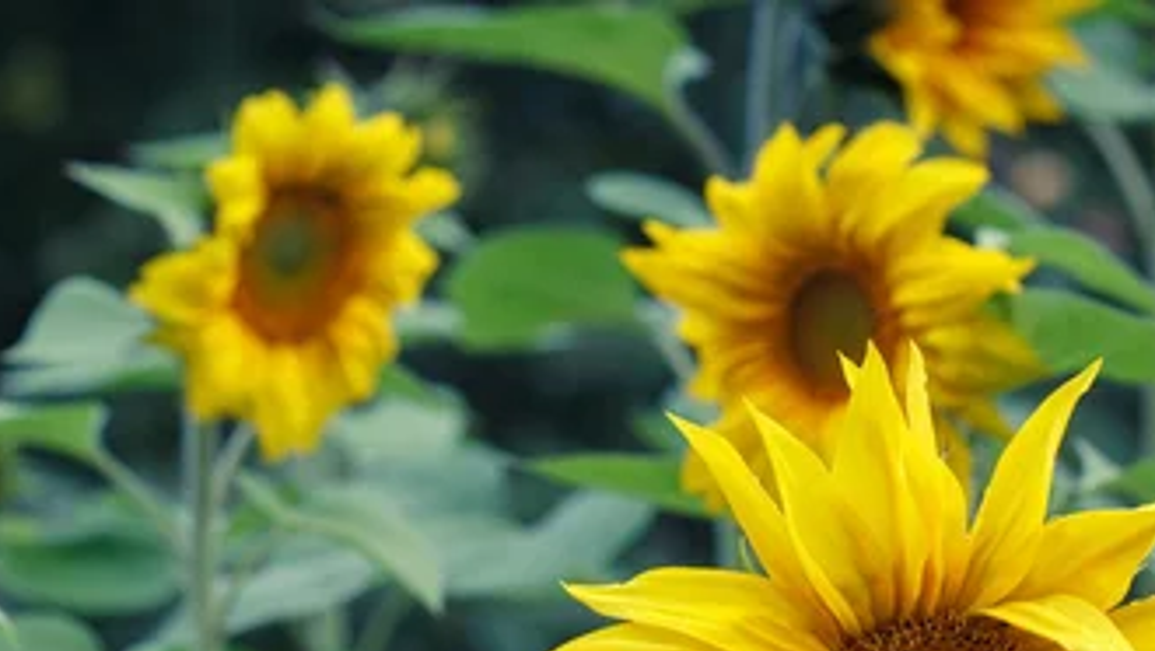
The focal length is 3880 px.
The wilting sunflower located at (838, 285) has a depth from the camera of 1.4 meters.
